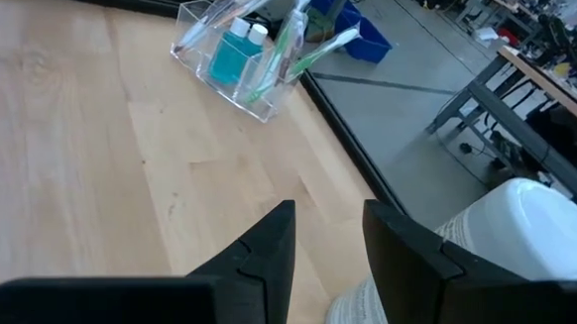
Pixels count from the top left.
> The spot at (263, 242) — depth in cm? Roughly is fine.
7 centimeters
> ok so the spot at (205, 186) and the mouthwash bottle at (227, 58), which one is further away from the camera in this shot
the mouthwash bottle at (227, 58)
> What depth would a depth sensor at the camera report for the spot at (368, 29) in cm? Roughly is fine.
321 centimeters
> Please report the distance between the lens and the spot at (357, 129). Measure in cm. Roughly is fine.
221 centimeters
> I wonder if the spot at (457, 49) is further away from the camera than the spot at (40, 281).
yes
> Camera-to-spot at (97, 184) range in cm? Roughly is fine.
31 centimeters
> In the actual world, the mouthwash bottle at (227, 58) is how far from the spot at (368, 29) in cm? Roughly is fine.
314 centimeters
